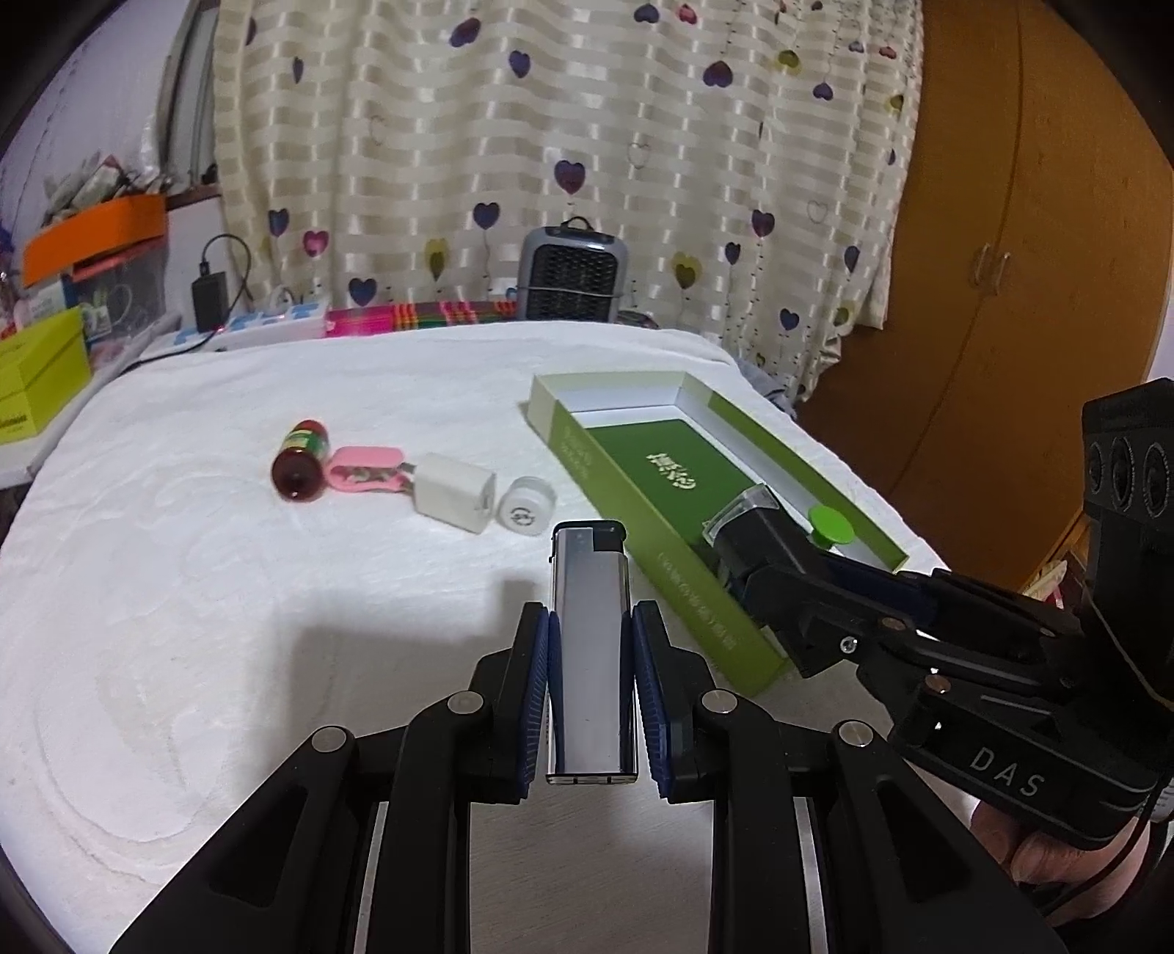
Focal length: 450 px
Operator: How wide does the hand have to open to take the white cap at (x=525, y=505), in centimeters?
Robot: About 2.8 cm
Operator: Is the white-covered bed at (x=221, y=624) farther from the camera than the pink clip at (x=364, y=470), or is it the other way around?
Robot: The pink clip
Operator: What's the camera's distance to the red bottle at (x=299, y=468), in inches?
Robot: About 8.1 in
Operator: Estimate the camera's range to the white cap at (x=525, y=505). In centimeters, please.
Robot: About 22.7 cm
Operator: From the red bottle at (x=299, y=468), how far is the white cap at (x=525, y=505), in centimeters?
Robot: About 12.6 cm
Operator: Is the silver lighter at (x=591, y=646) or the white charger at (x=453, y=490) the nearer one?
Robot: The silver lighter
